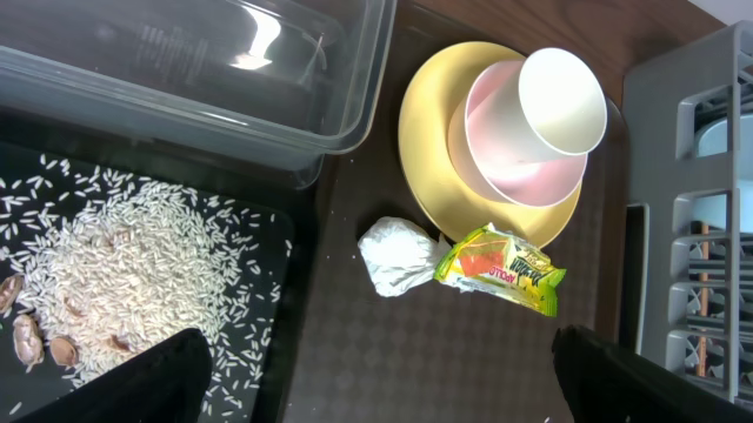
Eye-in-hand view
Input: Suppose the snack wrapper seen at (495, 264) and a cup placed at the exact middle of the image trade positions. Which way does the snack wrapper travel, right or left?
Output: left
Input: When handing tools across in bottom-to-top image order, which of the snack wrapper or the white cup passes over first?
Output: the snack wrapper
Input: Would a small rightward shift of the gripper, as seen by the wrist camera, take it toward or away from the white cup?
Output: toward
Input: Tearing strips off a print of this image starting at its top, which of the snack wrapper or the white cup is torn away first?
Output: the white cup
